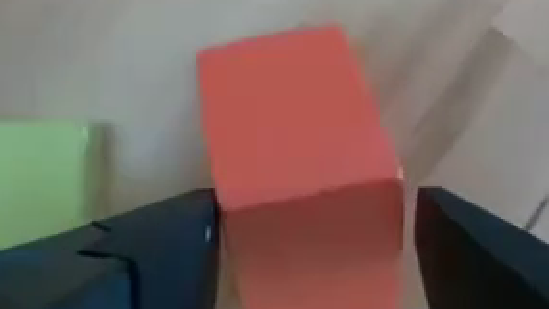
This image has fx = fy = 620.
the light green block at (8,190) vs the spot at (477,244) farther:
the light green block at (8,190)
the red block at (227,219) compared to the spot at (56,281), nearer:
the spot at (56,281)
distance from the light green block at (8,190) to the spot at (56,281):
2.0 inches
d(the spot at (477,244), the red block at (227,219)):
1.5 inches
